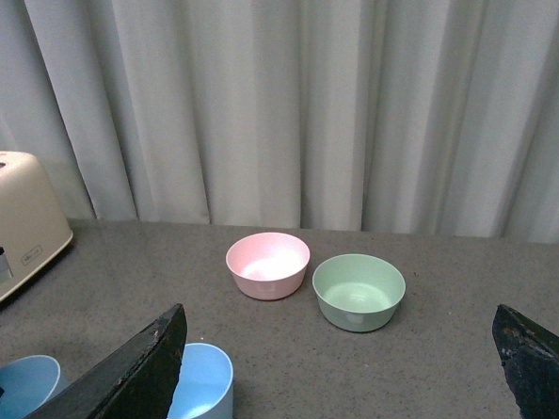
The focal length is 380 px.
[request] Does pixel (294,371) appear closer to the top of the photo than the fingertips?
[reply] no
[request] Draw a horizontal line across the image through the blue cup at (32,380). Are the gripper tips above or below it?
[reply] above
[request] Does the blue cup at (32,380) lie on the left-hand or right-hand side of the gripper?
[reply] left
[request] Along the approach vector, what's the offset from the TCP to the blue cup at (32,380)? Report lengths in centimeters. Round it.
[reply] 14 cm
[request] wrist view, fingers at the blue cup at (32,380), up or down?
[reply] down
